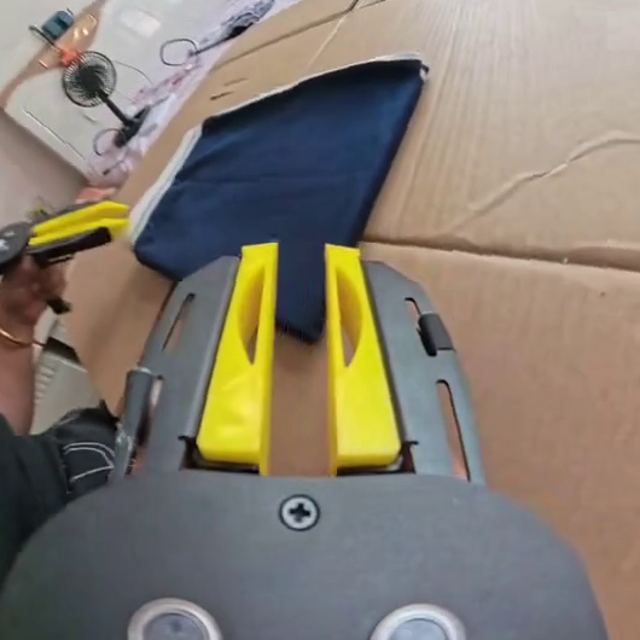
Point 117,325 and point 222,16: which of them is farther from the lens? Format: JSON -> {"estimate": "point 222,16"}
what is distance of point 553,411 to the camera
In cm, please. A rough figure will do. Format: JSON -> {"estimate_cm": 17}
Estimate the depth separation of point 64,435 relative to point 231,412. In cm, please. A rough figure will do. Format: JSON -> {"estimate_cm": 30}
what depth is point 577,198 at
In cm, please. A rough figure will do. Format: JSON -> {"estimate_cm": 20}
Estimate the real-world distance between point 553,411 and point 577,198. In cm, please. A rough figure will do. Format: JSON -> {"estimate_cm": 15}
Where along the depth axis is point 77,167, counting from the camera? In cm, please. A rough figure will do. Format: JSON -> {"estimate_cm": 122}
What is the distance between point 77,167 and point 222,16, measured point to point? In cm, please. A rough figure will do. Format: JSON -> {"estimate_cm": 116}
